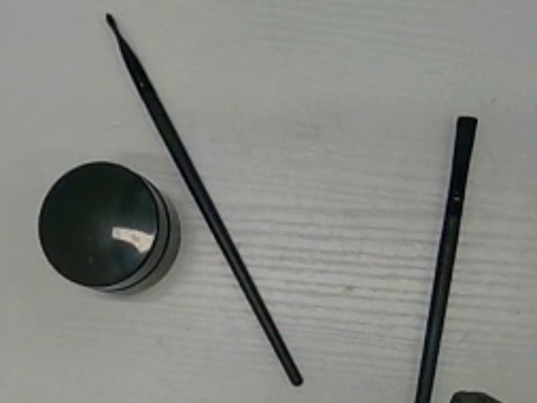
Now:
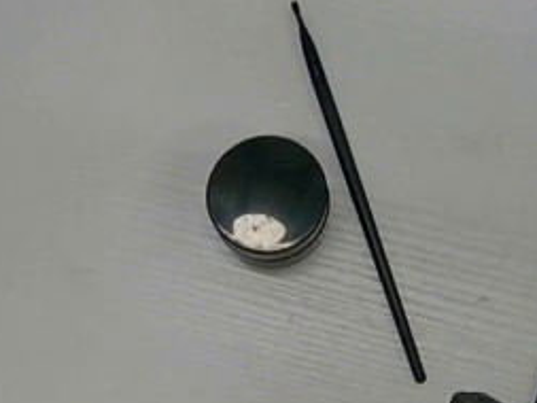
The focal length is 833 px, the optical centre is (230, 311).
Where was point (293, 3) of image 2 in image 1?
[108, 15]
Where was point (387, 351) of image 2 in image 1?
[260, 358]
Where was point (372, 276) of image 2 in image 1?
[232, 285]
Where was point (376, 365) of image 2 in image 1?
[252, 375]
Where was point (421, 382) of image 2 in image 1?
[298, 385]
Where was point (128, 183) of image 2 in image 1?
out of view
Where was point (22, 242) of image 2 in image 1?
out of view
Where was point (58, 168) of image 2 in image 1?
out of view
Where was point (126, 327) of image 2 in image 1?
out of view
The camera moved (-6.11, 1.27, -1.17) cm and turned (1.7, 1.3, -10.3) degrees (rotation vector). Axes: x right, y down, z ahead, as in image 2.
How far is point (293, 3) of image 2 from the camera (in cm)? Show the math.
In image 1: (108, 15)
Lens distortion: small
Corrected for the turn = (108, 15) rotated by (-1.7, -1.3, 10.3) degrees = (142, 23)
Parallax in x = 142 − 293 = -151 px
Pixels from centre = 142 − 230 = -88 px
Depth = (focal length × move right − pixels from centre × move ahead) / parallax = (833 × (-6.11) − (-88) × (-1.17)) / (-151) = (-5089.63 − 102.96) / (-151) = -5192.59 / (-151) = 34.4 cm
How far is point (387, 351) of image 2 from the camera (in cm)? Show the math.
In image 1: (260, 358)
Lens distortion: small
Corrected for the turn = (260, 358) rotated by (-1.7, -1.3, 10.3) degrees = (230, 386)
Parallax in x = 230 − 387 = -157 px
Pixels from centre = 230 − 230 = 0 px
Depth = (focal length × move right − pixels from centre × move ahead) / parallax = (833 × (-6.11) − 0 × (-1.17)) / (-157) = (-5089.63 − 0) / (-157) = -5089.63 / (-157) = 32.4 cm
